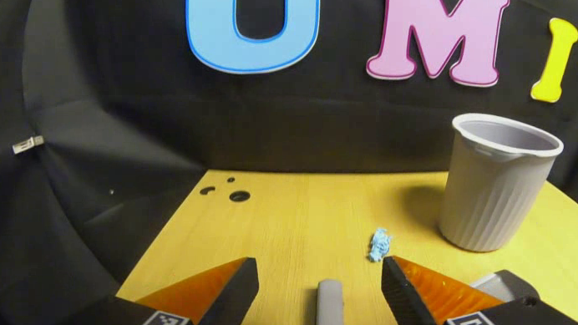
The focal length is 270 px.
1. Pixel 250,79 from pixel 546,166, distance? Use centimetres. Reply in plain English.
Best guess: 63.0 cm.
2. Depth check: which is nearer the camera, pixel 546,166 or pixel 506,11? Reply in plain English.
That's pixel 546,166.
3. camera to pixel 250,79 distance pls
Use centimetres. Reply in plain English.
58.6 cm.
4. How far is pixel 501,15 from where the picture was taken? Use centimetres. Reply in plain English.
41.0 cm or so.
5. Give me the range from the camera to pixel 520,245. Use centimetres. Reply in plain English.
About 39.8 cm from the camera.
6. As seen in the photo, which lies farther from the camera: pixel 425,155 or pixel 163,21? Reply in plain English.
I'd go with pixel 425,155.
7. What is the Euclidean distance between pixel 425,155 and pixel 506,11? Use centimetres. Reply in plain English.
Roughly 52.1 cm.
